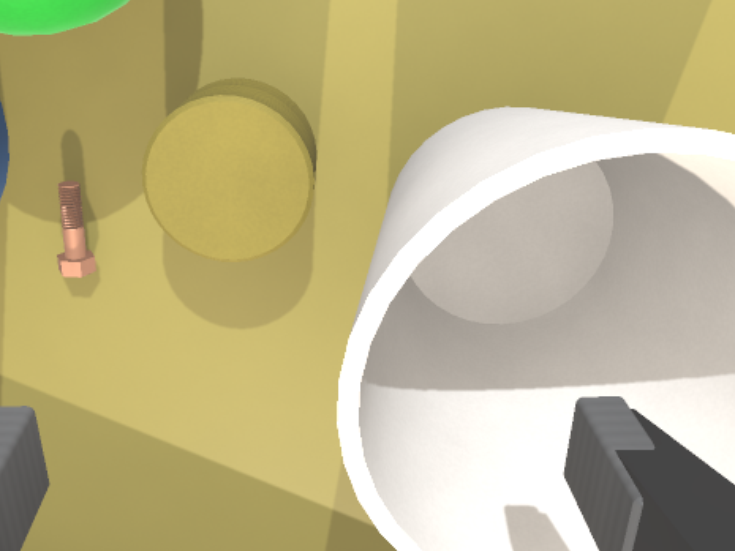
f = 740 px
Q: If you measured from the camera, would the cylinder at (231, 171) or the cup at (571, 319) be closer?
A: That would be the cylinder.
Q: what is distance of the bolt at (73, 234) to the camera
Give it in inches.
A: Depth: 6.6 in.
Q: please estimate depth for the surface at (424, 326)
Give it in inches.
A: Roughly 6.6 in from the viewpoint.
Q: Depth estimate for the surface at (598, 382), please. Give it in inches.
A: 6.2 in.
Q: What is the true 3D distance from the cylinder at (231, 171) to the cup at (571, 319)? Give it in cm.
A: The distance is about 8.6 cm.
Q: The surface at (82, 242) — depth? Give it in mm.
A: I'd say 169 mm.
